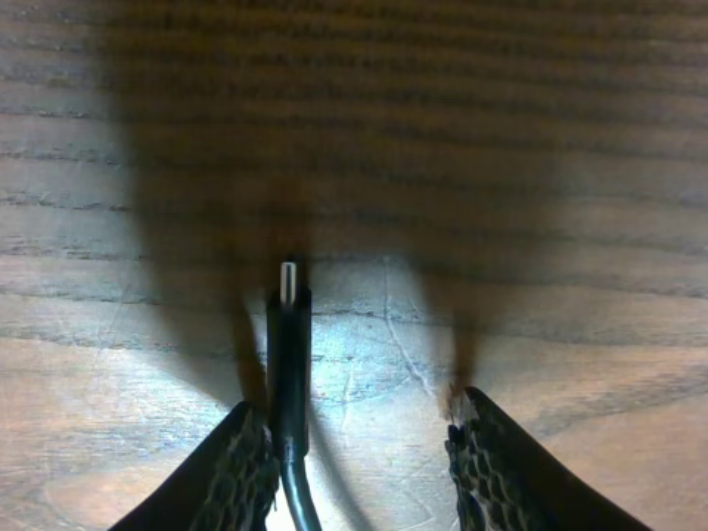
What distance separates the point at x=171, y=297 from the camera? About 8.3 cm.
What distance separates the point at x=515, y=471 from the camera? About 6.7 cm.
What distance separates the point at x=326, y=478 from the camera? About 11.0 cm.
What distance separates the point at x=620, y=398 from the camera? About 10.5 cm.
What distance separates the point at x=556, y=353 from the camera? About 9.7 cm.
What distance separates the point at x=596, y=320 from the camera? About 9.4 cm.
